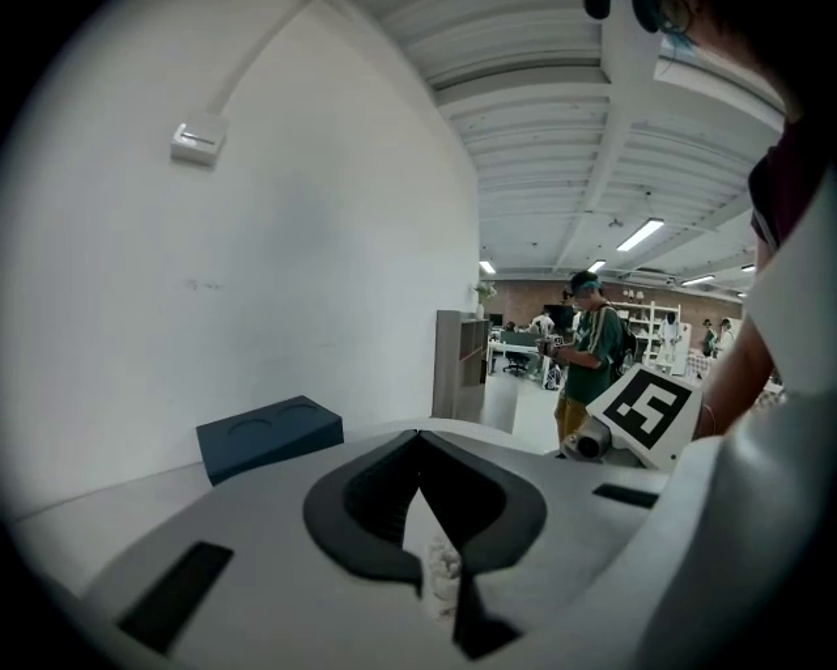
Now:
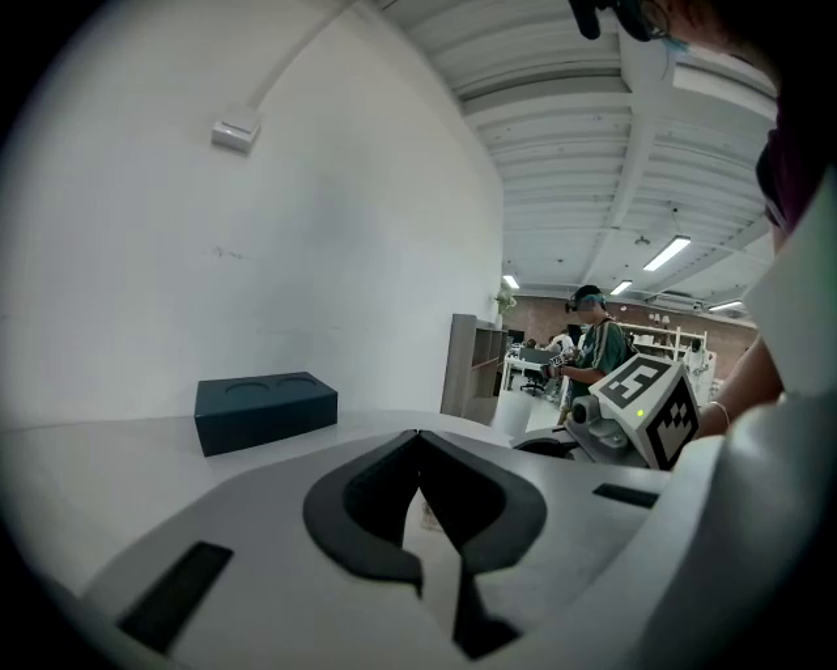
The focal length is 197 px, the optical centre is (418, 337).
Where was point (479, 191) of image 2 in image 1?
[454, 183]
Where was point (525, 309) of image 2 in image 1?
[502, 293]
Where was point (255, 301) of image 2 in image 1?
[239, 333]
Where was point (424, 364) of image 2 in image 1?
[413, 365]
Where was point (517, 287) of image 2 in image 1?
[493, 272]
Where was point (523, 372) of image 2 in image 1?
[505, 354]
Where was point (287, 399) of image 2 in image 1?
[292, 435]
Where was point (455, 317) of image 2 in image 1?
[439, 313]
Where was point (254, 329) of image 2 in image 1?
[242, 362]
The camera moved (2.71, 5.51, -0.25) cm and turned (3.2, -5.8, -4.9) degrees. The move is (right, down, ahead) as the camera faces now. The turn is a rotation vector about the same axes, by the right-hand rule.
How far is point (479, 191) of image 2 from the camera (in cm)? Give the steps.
Same point in image 1: (454, 183)
Lens distortion: too large to triangulate
Depth by eye: about 118.0 cm
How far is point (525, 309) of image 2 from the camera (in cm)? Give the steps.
Same point in image 1: (502, 293)
Lens distortion: small
With the camera's turn undone = (502, 293) rotated by (-3.2, 5.8, 4.9) degrees = (529, 311)
Disparity in x = 529 - 525 = 4 px, too small to triangulate
Depth by eye: about 489.4 cm
